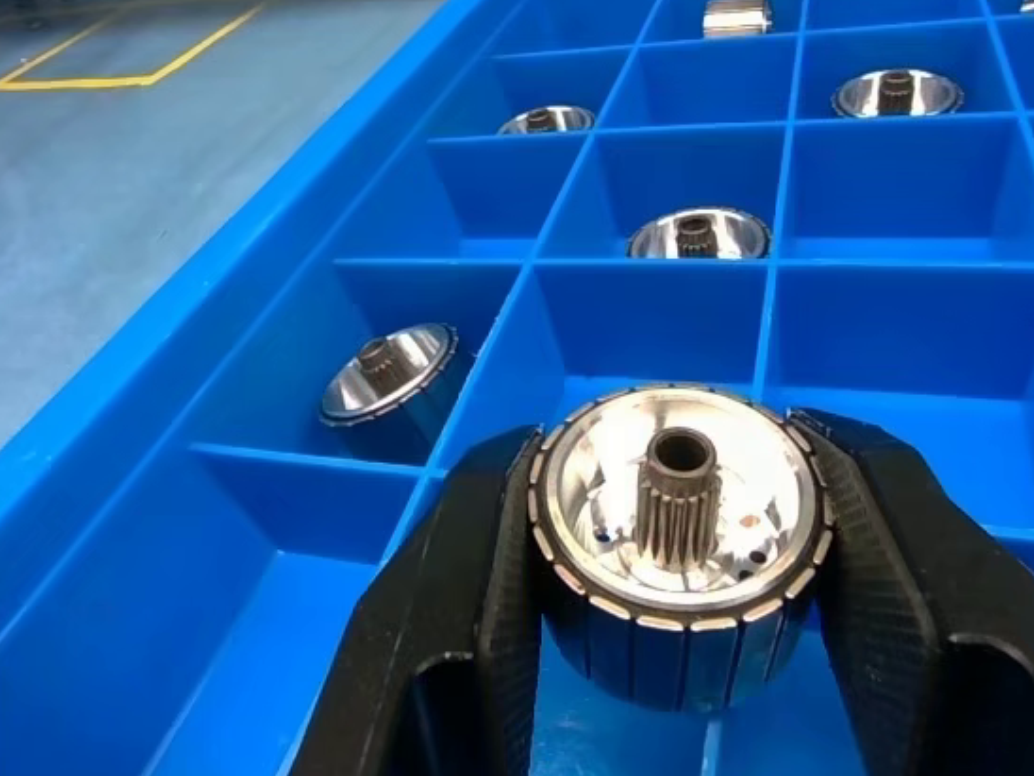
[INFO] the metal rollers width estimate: 3 centimetres
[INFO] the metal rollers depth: 8 centimetres
